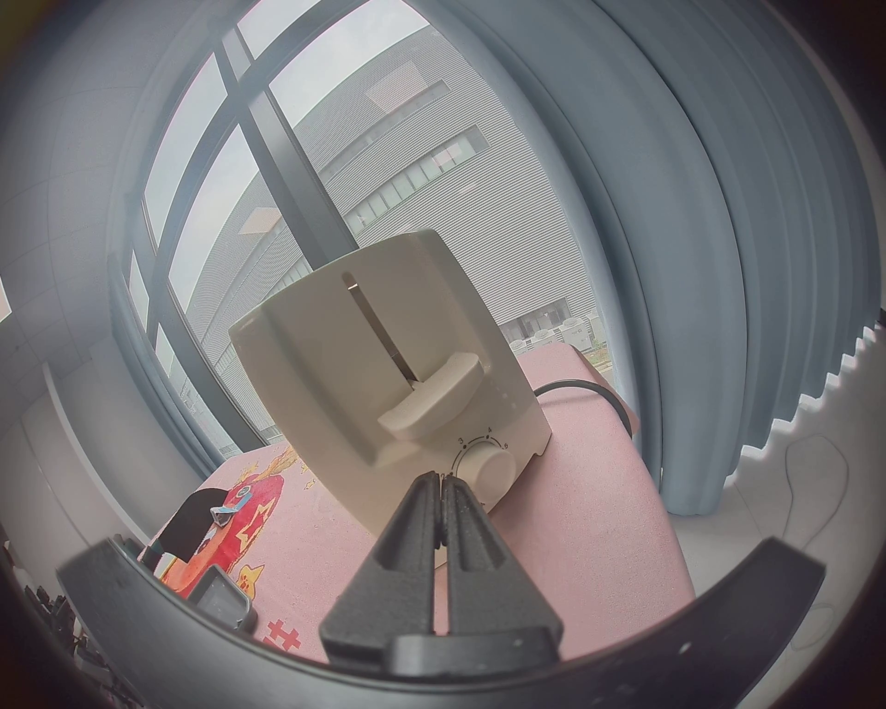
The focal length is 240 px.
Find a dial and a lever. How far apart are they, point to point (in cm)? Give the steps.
Dial: at (484, 472), depth: about 10.3 cm
Lever: at (434, 407), depth: about 8.8 cm
Offset in the image plane: about 4.1 cm
Depth offset = 10.3 - 8.8 = 1.5 cm
Straight-line distance = sqrt(offset in the image plane^2 + depth offset^2) = sqrt(4.1^2 + 1.5^2) = 4.4 cm
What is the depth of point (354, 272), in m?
0.096
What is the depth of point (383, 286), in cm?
10.1
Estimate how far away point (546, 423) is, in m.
0.155
